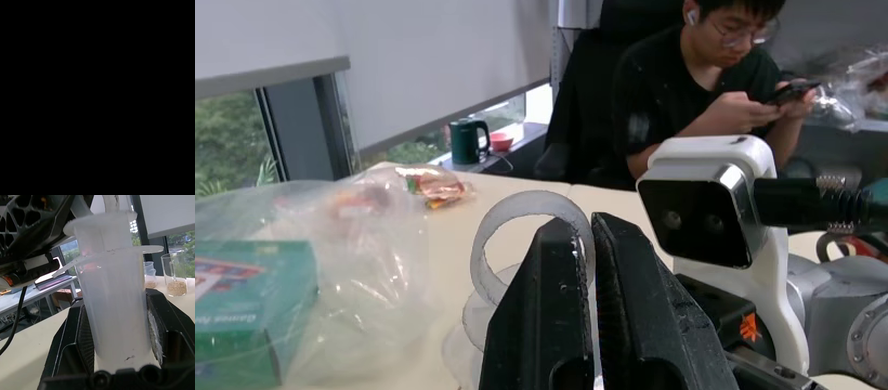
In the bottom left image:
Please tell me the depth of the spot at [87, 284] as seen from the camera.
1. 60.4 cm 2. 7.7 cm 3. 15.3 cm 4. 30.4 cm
2.
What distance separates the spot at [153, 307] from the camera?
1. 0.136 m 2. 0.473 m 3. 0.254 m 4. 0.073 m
4.
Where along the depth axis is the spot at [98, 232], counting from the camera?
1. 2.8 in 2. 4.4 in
1.
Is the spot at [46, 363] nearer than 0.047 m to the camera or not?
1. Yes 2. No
2.
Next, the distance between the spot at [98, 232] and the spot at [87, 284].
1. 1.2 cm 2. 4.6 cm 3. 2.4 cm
3.
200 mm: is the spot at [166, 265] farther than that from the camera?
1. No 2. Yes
2.
